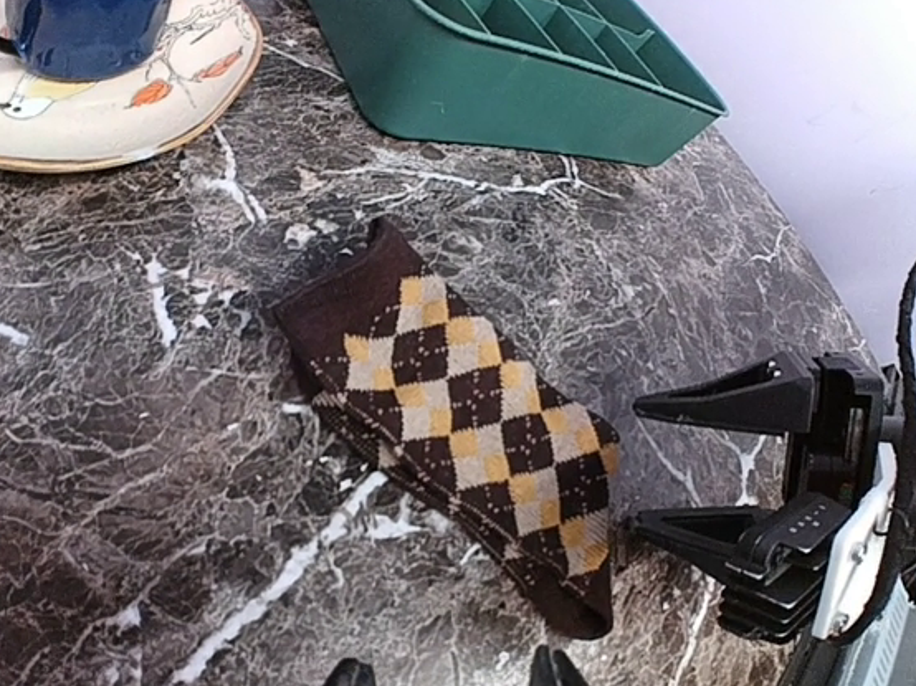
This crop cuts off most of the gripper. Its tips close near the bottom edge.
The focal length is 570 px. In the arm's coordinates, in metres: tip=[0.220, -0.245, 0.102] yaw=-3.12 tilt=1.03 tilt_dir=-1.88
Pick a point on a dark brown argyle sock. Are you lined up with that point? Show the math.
Dark brown argyle sock: pixel (412, 376)
Where the gripper would land if lowered vertically: (318, 674)
Error right in the picture ≈ 0.026 m
Error up in the picture ≈ 0.112 m
Picture right, in the arm's axes = (cos(yaw), sin(yaw)) = (cos(-3.12), sin(-3.12)) = (-1.000, -0.022)
Picture up, in the arm's axes = (-sin(yaw), cos(yaw)) = (0.022, -1.000)
Move = error right · picture right + error up · picture up = 0.026 · (-1.000, -0.022) + 0.112 · (0.022, -1.000) = (-0.024, -0.113) m
New position = tip + move = (0.220, -0.245) + (-0.024, -0.113) = (0.196, -0.358) m
Distance to move = √((-0.024)² + (-0.113)²) = 0.116 m
Lined up (within 0.02 m)? 0.116 ≥ 0.02, so no
